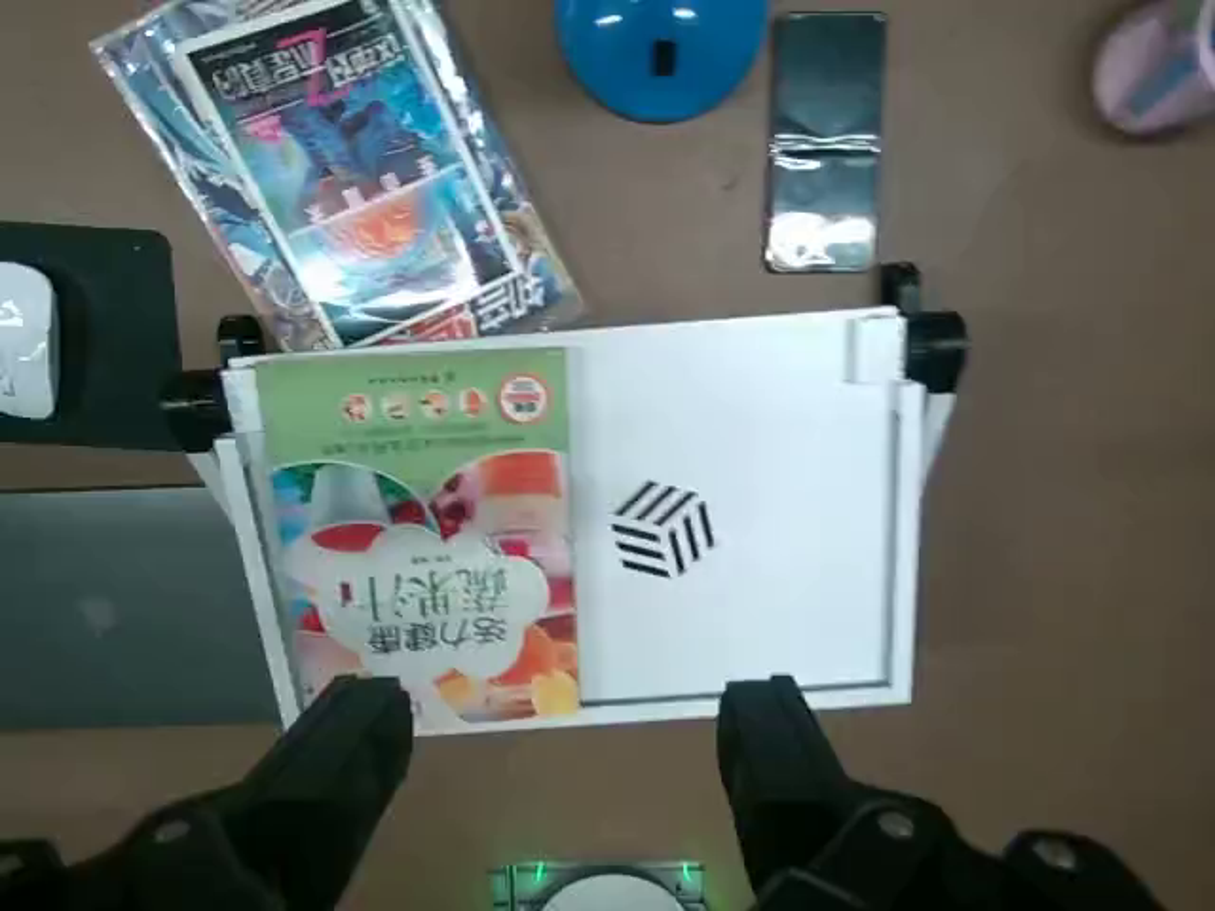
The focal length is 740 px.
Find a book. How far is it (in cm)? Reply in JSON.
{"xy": [414, 498], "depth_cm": 44.1}
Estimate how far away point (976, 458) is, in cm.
56.8
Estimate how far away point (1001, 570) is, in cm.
59.4
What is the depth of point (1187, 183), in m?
0.51
